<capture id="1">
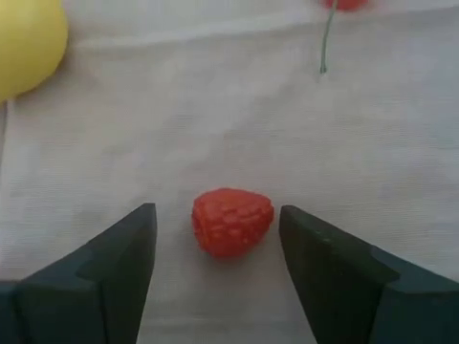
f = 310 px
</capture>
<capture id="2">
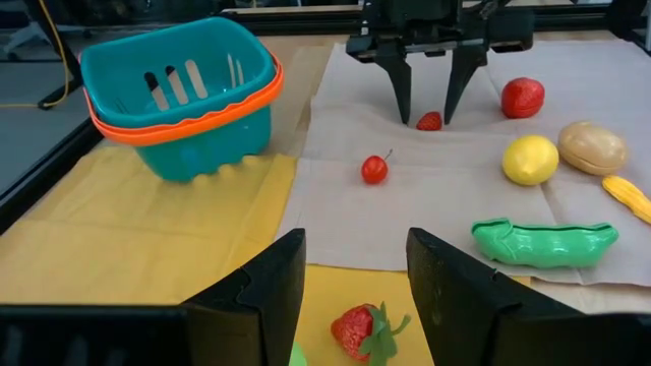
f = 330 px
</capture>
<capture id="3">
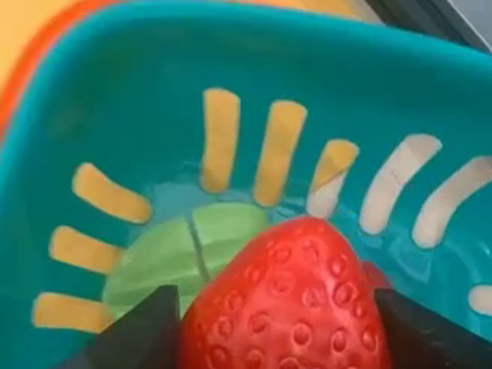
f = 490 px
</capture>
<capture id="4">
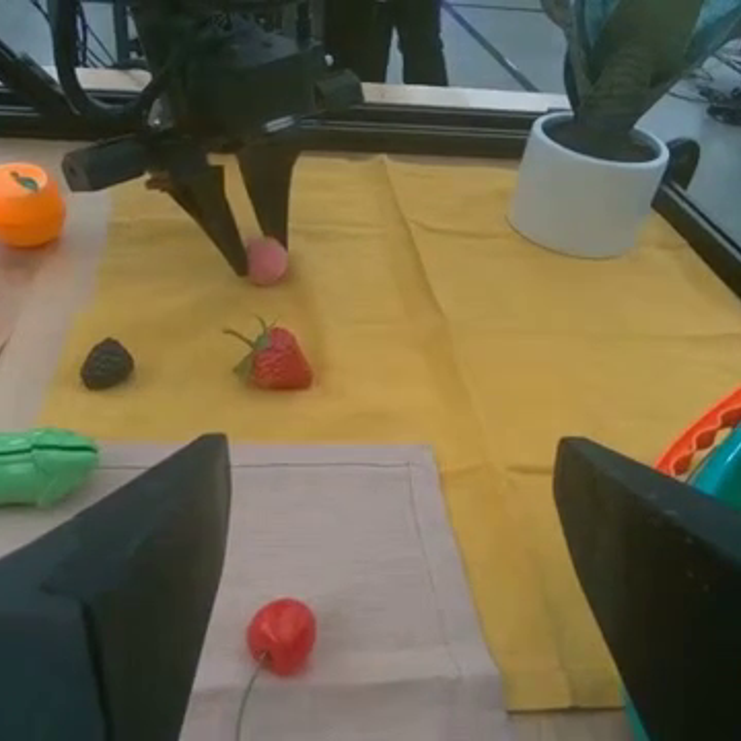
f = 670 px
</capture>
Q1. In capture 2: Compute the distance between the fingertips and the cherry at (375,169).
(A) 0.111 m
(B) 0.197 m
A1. (B) 0.197 m

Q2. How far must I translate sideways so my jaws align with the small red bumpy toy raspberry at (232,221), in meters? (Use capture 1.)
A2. 0.003 m right

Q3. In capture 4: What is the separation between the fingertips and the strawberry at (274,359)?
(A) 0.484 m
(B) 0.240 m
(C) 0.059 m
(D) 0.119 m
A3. (B) 0.240 m

